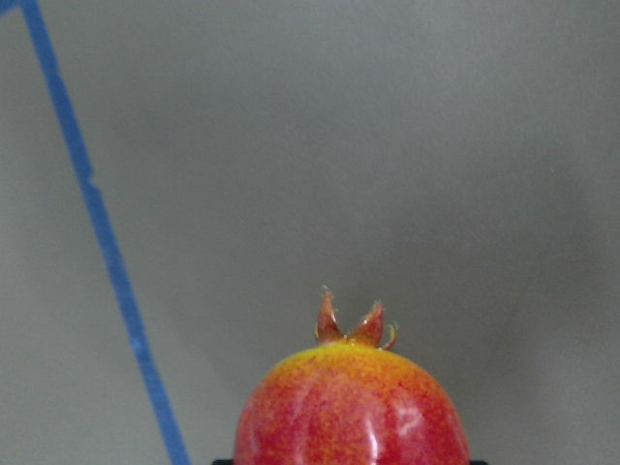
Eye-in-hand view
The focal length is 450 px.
- Which one is closer to the lens, the point at 455,176 or the point at 158,405, in this image? Answer in JSON.
- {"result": "point at 455,176"}
- Quick one: depth of the point at 377,204, in mm? Answer in JSON.
- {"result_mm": 199}
- Checking: how far is the point at 540,124 from the point at 455,176, in mm? Answer in JSON.
- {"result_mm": 40}
- Check whether the distance from the camera to the point at 540,124 exceeds 450mm. Answer in JSON.
- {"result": false}
